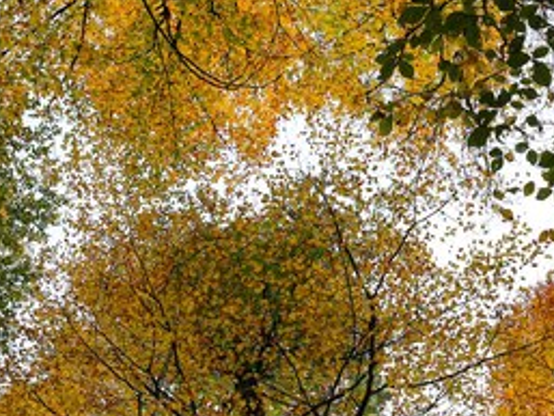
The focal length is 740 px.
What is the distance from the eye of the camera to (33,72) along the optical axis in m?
7.82

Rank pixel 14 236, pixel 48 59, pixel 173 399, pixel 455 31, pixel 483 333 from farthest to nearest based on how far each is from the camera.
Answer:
pixel 14 236 → pixel 483 333 → pixel 173 399 → pixel 48 59 → pixel 455 31

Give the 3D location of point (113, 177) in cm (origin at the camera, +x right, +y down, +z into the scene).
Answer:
(-295, -55, 1316)

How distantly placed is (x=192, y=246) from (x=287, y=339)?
8.30 feet

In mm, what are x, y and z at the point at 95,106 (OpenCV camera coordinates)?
(-2566, -1432, 10271)

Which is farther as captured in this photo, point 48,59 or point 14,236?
point 14,236

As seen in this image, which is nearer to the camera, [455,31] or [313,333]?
[455,31]

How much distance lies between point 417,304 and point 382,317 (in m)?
0.85

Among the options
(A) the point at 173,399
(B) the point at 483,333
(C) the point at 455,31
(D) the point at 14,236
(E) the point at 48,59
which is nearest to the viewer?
(C) the point at 455,31

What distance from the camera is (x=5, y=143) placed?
1368 centimetres

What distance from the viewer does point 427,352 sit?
11837 mm

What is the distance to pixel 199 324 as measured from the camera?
12360 millimetres

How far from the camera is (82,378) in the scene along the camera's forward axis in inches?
505

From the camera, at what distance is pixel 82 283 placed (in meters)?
13.6

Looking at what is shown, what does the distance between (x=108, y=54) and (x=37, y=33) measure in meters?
1.41

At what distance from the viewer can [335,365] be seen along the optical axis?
1185 centimetres

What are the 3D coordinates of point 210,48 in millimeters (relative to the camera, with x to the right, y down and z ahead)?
(-877, -2074, 9491)

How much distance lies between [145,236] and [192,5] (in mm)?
6408

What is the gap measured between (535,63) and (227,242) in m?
10.1

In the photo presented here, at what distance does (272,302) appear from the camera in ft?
42.4

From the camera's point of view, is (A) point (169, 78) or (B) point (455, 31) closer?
(B) point (455, 31)

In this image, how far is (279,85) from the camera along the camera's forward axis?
35.6 feet

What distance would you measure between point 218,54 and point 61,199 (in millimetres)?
7293
